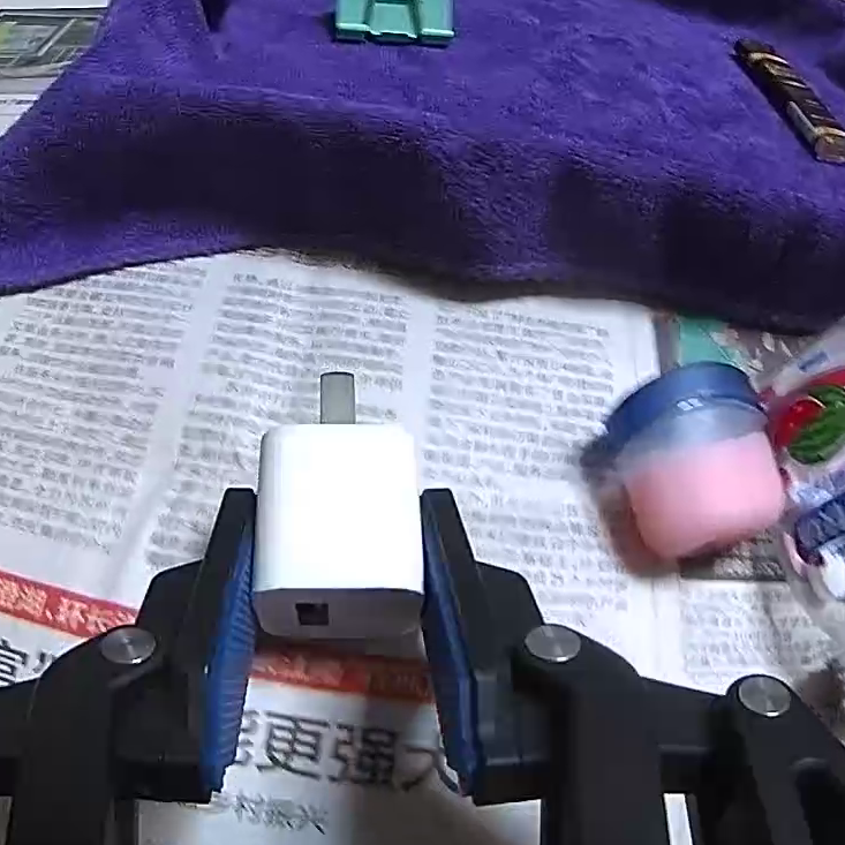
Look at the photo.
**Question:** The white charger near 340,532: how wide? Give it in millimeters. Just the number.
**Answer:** 24

